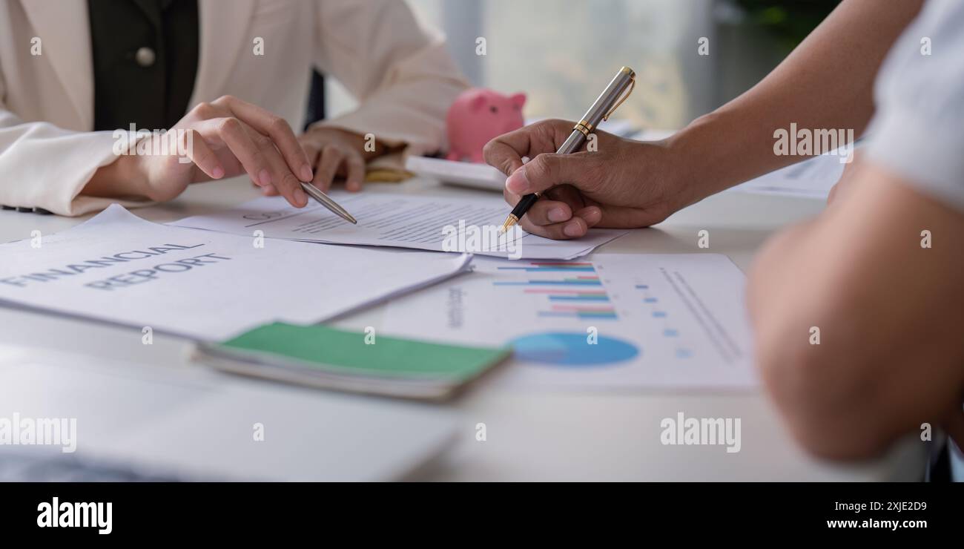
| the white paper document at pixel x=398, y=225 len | 29.0 cm |
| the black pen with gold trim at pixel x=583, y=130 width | 1.0 cm |
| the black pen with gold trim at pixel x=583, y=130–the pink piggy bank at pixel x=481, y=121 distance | 20.8 cm |
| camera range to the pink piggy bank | 103.2 cm |
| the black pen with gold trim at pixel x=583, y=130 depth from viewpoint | 83.7 cm |
